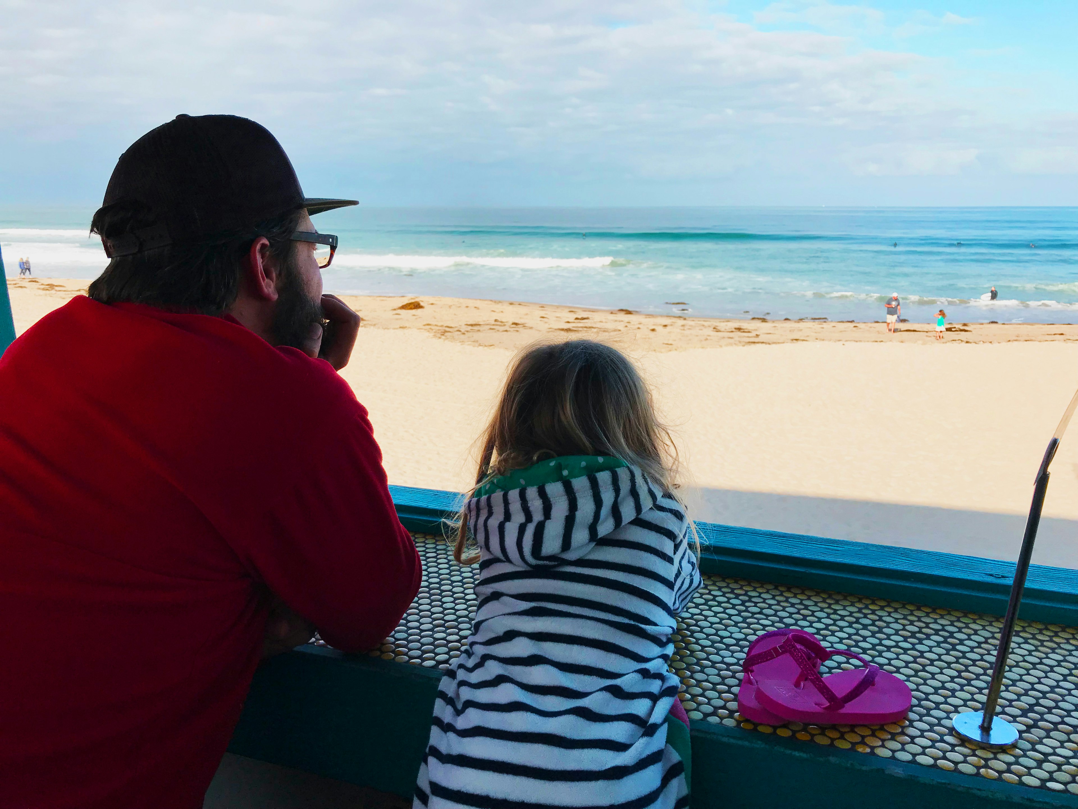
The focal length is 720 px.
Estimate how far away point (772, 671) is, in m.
1.00
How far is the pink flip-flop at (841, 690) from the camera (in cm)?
92.1
